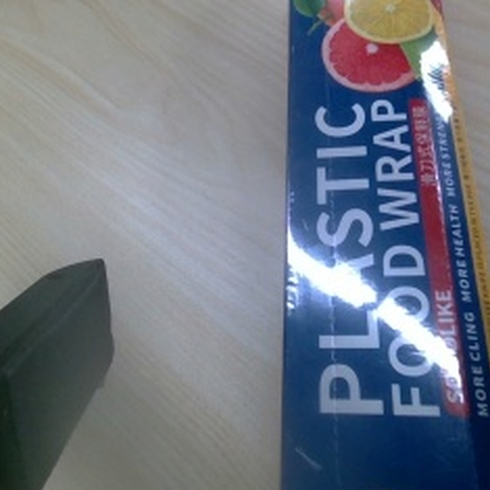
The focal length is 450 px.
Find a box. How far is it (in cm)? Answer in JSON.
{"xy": [401, 432], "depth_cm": 9.4}
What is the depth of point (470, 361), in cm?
9.8
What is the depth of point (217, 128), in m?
0.193
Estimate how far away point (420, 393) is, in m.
0.097
